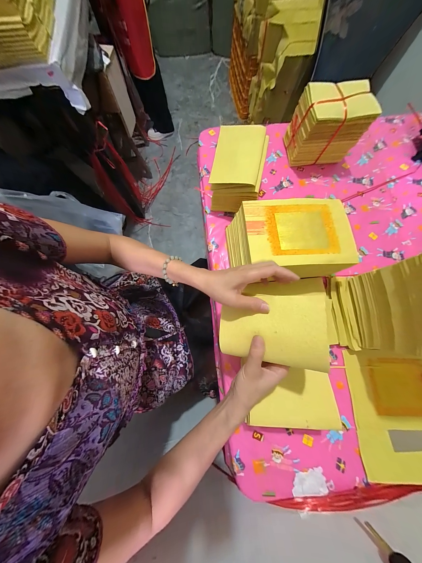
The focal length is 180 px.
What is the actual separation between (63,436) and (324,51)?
60.84 inches

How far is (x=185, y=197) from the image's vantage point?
54.96 inches

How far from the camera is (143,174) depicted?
1398 mm

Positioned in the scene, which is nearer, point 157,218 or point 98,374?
point 98,374

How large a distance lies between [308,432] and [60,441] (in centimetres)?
45.0

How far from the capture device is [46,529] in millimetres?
144

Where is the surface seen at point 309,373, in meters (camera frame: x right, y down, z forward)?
(0.196, 0.183, 0.353)

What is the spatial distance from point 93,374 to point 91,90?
1.358 m

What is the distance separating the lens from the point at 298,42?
857mm

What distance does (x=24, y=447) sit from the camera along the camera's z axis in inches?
5.66

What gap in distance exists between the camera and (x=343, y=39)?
0.775 meters

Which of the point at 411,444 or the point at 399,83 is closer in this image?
the point at 411,444

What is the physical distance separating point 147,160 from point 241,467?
1910 mm

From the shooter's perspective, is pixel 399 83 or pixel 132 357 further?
pixel 399 83

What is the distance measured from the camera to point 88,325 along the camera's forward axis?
0.763 ft

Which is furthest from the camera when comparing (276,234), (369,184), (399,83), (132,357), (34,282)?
(399,83)

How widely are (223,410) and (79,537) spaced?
0.643 feet

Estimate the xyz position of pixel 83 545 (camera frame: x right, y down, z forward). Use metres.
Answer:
(-0.130, 0.270, 0.181)

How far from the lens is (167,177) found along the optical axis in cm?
147.1

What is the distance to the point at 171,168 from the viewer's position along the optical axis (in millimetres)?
1464

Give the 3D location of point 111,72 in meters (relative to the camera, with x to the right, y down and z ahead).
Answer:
(-0.542, -1.140, 0.971)

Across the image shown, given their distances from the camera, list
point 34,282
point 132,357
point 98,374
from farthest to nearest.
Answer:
point 132,357 → point 98,374 → point 34,282

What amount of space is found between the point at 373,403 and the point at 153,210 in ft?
4.933
